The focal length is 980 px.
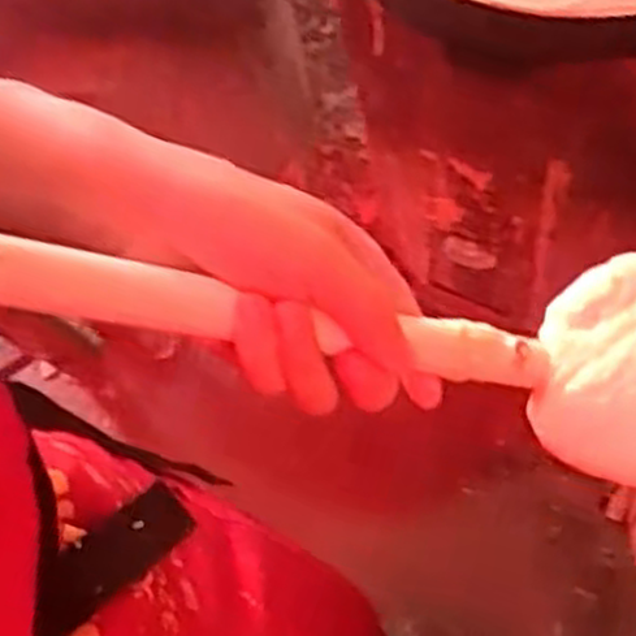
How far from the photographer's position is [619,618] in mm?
1207

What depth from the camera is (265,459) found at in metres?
1.38

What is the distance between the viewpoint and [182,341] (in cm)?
144.8

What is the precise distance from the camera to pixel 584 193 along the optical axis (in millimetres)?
787

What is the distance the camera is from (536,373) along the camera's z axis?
423 millimetres

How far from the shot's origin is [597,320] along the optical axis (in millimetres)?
428

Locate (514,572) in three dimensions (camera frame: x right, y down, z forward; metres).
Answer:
(0.267, 0.349, 1.291)

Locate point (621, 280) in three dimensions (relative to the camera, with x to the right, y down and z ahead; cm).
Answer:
(13.6, -1.8, 43.3)

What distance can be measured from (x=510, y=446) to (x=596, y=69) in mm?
781

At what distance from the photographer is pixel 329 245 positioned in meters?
0.35

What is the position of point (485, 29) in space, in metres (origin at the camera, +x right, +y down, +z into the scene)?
(0.108, -0.182, 0.644)

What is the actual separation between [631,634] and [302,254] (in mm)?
1042

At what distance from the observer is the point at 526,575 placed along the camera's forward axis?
128.3 cm

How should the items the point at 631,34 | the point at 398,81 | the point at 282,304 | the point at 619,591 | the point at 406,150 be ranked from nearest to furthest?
the point at 282,304 < the point at 631,34 < the point at 398,81 < the point at 406,150 < the point at 619,591

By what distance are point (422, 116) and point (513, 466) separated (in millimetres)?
672

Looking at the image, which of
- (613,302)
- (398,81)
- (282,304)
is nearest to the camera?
(282,304)

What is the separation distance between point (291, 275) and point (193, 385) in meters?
1.10

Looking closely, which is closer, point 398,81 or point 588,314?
point 588,314

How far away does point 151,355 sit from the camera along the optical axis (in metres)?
1.43

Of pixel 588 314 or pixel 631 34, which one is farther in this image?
pixel 631 34

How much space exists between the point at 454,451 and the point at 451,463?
17 mm

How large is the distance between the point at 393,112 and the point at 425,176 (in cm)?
7.5

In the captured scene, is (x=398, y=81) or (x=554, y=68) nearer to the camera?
(x=554, y=68)
